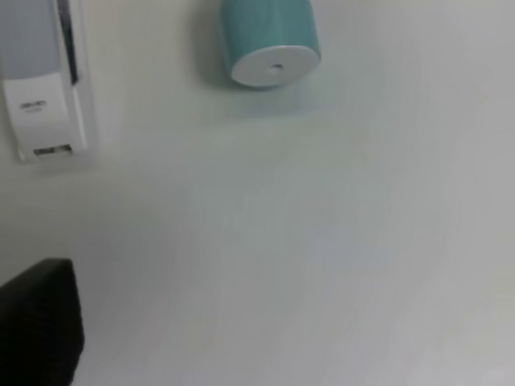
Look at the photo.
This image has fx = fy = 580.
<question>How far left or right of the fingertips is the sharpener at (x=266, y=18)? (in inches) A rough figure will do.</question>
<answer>That's 1 inch to the left.</answer>
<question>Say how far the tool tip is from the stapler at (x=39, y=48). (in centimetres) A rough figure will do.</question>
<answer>I'd put it at 30 centimetres.</answer>
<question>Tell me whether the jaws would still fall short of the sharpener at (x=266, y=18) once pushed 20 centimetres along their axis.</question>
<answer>yes</answer>
